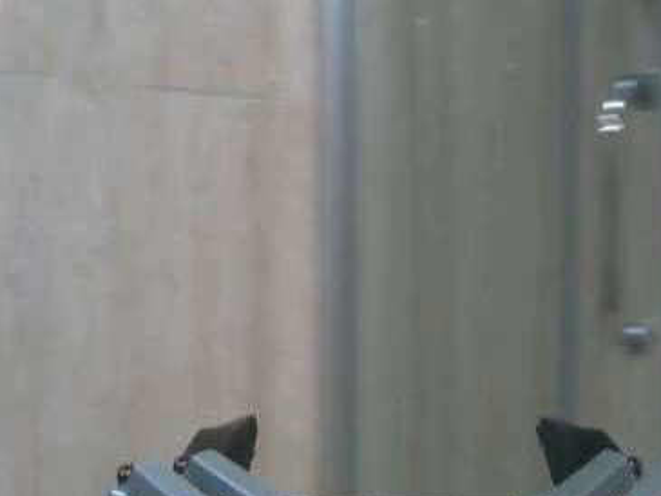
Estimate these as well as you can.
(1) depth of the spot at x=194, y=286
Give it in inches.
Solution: It's about 27.8 in away.
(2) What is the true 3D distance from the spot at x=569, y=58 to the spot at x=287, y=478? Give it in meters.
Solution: Looks like 0.518 m.
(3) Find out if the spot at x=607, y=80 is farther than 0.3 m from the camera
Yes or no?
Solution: Yes.
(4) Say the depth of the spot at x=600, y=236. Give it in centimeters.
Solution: About 43.2 cm from the camera.
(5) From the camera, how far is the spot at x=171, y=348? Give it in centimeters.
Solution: I'd say 69.8 cm.
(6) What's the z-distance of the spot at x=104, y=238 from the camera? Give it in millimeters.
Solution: I'd estimate 662 mm.
